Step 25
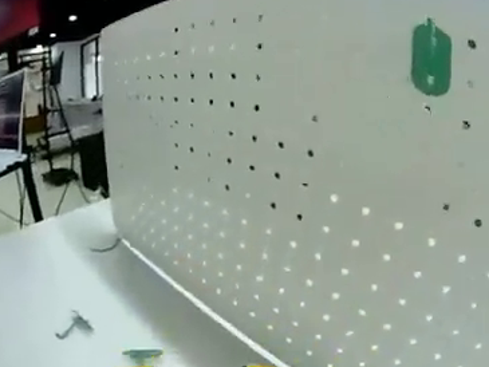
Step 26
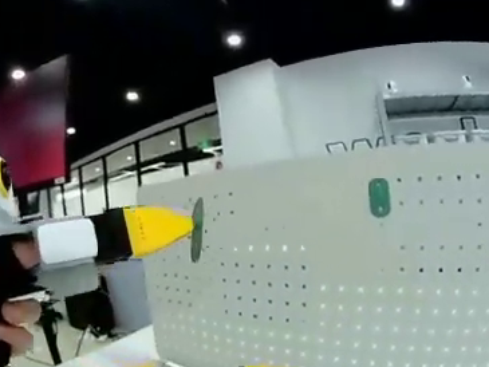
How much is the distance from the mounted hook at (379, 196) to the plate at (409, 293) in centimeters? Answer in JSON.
{"result_cm": 12.2}
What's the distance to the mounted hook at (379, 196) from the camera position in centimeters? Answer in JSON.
{"result_cm": 30.7}
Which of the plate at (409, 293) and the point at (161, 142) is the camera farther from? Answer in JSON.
{"result": "point at (161, 142)"}
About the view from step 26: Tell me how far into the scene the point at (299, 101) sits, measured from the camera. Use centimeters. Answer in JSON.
{"result_cm": 288.0}
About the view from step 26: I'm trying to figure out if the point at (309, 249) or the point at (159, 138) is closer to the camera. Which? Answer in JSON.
{"result": "point at (309, 249)"}
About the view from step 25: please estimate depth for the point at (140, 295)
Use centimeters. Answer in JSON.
{"result_cm": 34.7}
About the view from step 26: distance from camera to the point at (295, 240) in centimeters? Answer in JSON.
{"result_cm": 35.9}
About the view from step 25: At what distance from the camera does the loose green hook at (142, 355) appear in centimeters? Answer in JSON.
{"result_cm": 24.7}
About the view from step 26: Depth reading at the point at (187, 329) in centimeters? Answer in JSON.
{"result_cm": 45.0}
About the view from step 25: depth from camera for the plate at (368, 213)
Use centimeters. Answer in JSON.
{"result_cm": 18.3}
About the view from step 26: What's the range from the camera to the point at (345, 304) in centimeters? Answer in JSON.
{"result_cm": 32.0}
